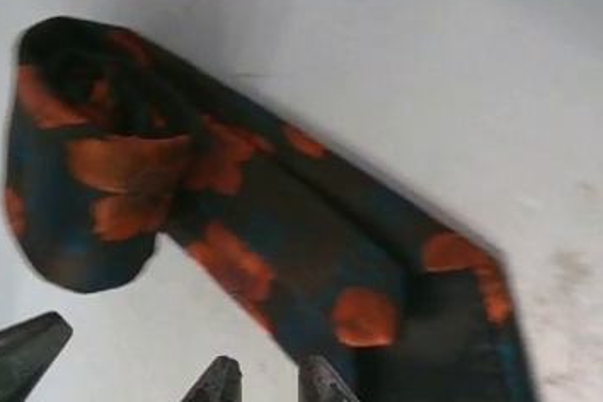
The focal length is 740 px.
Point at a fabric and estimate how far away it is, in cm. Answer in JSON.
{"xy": [150, 152], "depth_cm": 23.4}
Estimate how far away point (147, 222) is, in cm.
25.1
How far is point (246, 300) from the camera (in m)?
0.275
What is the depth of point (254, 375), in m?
0.297
